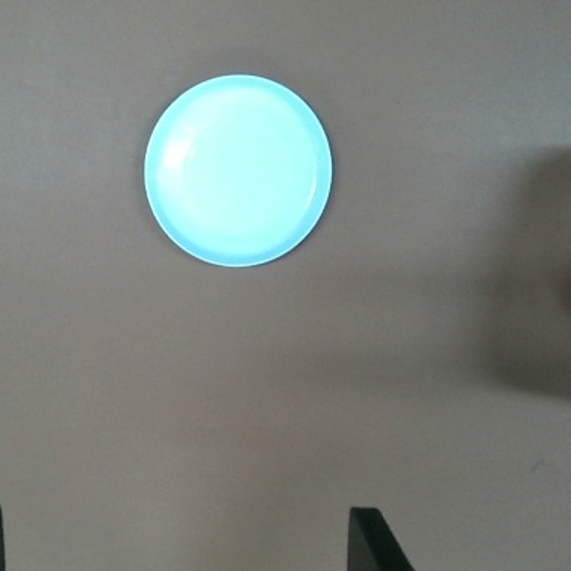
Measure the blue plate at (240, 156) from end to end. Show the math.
True span ≈ 18.4 cm
Edge pixels: (238, 76), (238, 265)
Span in pixels = 265 - 76 = 189 px
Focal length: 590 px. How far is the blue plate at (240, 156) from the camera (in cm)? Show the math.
Depth = focal length * true span / span in pixels = 590 * 18.4 / 189 = 57.4 cm
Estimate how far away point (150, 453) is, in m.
0.666
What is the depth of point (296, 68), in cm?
57.3
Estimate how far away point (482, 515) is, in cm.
66.1
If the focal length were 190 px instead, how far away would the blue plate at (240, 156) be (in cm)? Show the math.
Depth = focal length * true span / span in pixels = 190 * 18.4 / 189 = 18.5 cm
